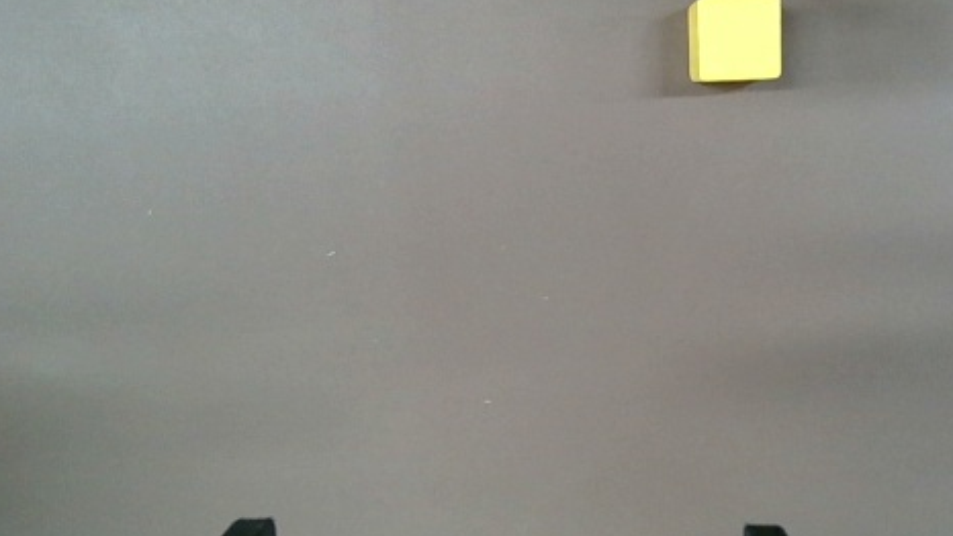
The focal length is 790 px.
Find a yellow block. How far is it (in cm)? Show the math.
Pixel: (735, 29)
Edge pixels: (690, 38), (782, 38)
Size in the image = 782 - 690 = 92 px
True size ~ 5.4 cm
Distance from the camera = focal length * true size / size in the image = 790 * 5.4 / 92 = 46.4 cm
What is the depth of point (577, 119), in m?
0.534
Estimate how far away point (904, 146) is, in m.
0.531
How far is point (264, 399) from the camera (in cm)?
58.1
